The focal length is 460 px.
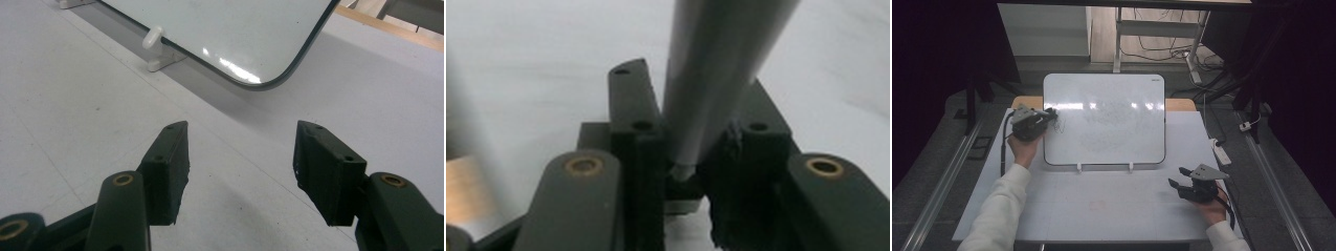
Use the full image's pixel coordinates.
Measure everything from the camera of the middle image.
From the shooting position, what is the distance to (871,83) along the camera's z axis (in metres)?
0.18

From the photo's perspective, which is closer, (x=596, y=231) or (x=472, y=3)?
(x=596, y=231)

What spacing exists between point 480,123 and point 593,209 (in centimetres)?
5.6

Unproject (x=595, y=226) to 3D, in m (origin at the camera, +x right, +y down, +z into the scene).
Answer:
(-0.010, 0.014, 0.064)

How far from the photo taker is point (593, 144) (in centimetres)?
9.2

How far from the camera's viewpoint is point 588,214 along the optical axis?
67mm

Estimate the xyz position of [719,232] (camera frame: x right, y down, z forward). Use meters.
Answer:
(0.011, 0.022, 0.095)

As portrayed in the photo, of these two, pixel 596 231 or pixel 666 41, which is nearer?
pixel 596 231

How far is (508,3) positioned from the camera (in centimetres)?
12.3

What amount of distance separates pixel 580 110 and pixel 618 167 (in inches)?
1.88

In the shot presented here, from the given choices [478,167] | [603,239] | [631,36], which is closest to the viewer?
[603,239]

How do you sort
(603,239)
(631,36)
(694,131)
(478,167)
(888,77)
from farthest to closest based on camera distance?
(888,77) → (631,36) → (478,167) → (694,131) → (603,239)

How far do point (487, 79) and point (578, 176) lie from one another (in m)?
0.05

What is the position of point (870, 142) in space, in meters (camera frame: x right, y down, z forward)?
(0.073, 0.006, 0.169)

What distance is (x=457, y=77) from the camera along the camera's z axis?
111 millimetres

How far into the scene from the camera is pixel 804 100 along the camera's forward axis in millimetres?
161

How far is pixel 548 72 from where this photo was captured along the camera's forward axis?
122mm

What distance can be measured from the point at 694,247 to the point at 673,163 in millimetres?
37

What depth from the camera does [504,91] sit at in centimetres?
11.5

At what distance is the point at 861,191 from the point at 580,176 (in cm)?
4.6

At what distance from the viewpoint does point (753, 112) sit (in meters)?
0.09

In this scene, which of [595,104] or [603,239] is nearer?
[603,239]
